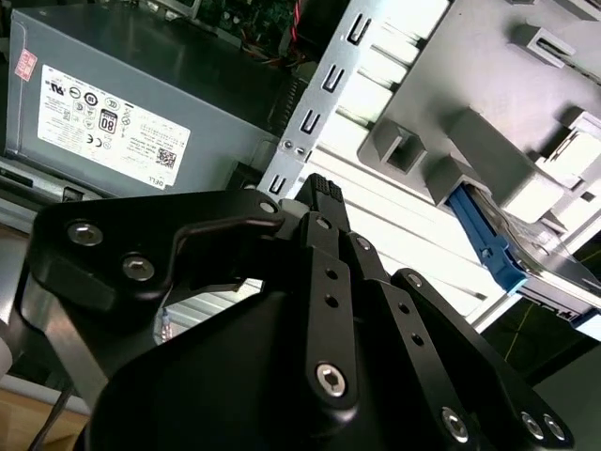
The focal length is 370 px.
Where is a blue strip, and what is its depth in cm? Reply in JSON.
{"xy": [489, 244], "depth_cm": 26.5}
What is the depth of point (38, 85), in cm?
18.8
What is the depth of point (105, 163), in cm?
21.0
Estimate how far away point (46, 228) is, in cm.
6.9
